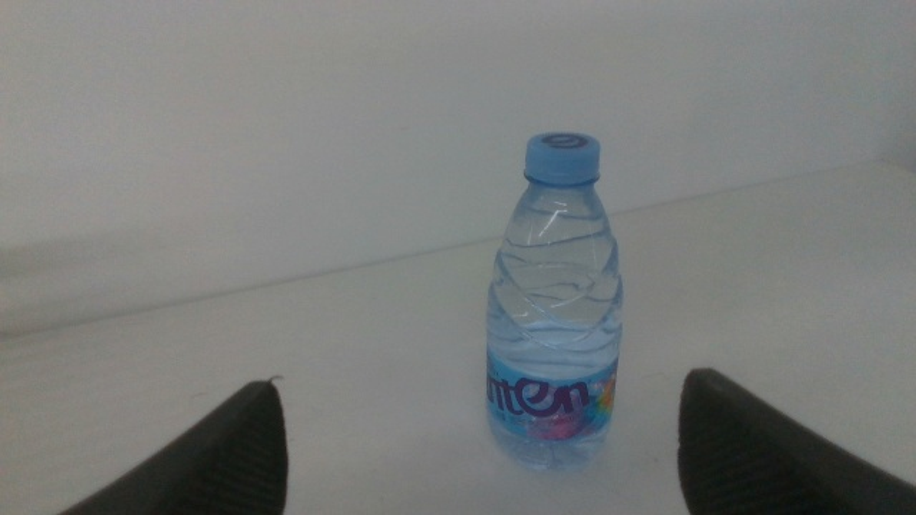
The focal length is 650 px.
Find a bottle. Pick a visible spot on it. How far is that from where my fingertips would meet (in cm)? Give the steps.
Where the fingertips would meet: at (485, 416), depth ≈ 11.9 cm
Bottle: at (554, 329), depth ≈ 28.4 cm
Ahead = object depth − fingertip depth = 28.4 − 11.9 = 16.5 cm
Right of the fingertips ≈ 3.6 cm
Down from the fingertips ≈ 0.2 cm
Straight-line distance = √(ahead² + right² + down²) = √(16.5² + 3.6² + 0.2²) = 16.9 cm
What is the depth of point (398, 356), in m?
0.409
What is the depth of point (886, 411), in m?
0.355
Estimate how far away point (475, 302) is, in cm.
46.2
